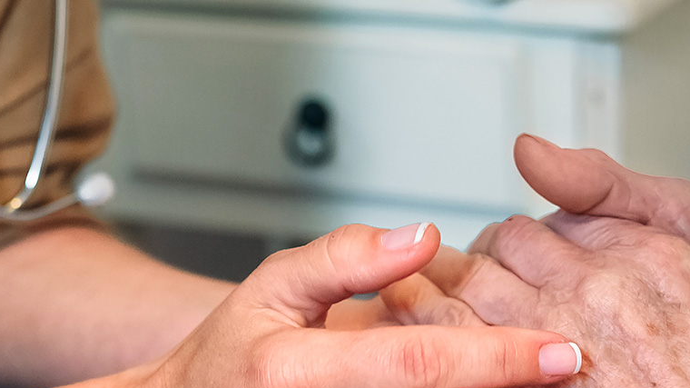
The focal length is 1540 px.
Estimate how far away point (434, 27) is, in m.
1.062
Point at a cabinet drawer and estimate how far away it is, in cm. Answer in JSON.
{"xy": [348, 80], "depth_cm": 110.5}
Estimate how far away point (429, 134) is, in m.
1.091
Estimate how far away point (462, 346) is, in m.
0.649
